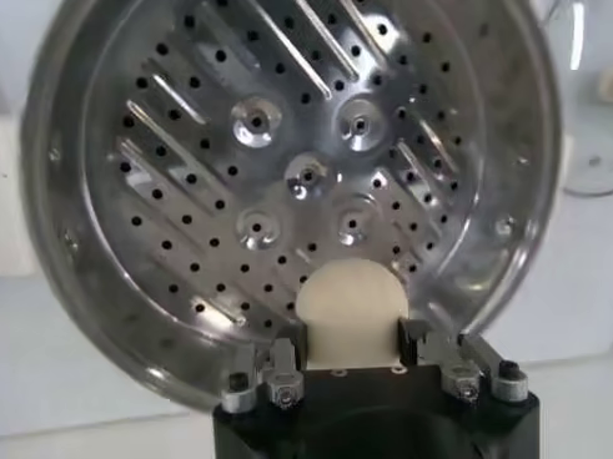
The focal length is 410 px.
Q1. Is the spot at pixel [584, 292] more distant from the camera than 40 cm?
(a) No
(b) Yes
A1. b

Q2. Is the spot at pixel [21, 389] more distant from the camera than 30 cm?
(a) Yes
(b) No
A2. a

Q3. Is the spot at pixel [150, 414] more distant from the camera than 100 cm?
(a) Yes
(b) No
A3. b

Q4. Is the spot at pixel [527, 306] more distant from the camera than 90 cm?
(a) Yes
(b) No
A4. b

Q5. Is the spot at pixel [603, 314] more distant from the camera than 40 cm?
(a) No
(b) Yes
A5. b

